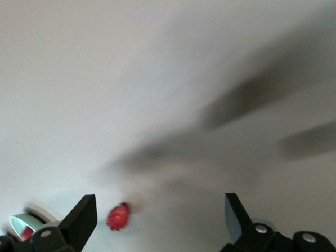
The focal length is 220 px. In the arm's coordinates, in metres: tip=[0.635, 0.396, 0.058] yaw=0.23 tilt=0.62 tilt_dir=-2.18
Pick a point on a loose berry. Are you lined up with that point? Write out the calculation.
Loose berry: pixel (118, 217)
Spot straight below the gripper: (192, 152)
Error right in the picture ≈ -0.101 m
Error up in the picture ≈ -0.141 m
Picture right, in the arm's axes = (cos(yaw), sin(yaw)) = (cos(0.23), sin(0.23)) = (0.974, 0.228)
Picture up, in the arm's axes = (-sin(yaw), cos(yaw)) = (-0.228, 0.974)
Move = error right · picture right + error up · picture up = -0.101 · (0.974, 0.228) + (-0.141) · (-0.228, 0.974) = (-0.066, -0.160) m
Target = tip + move = (0.635, 0.396) + (-0.066, -0.160) = (0.569, 0.236) m
Length of the move = √((-0.066)² + (-0.160)²) = 0.173 m
Lined up (within 0.02 m)? 0.173 ≥ 0.02, so no
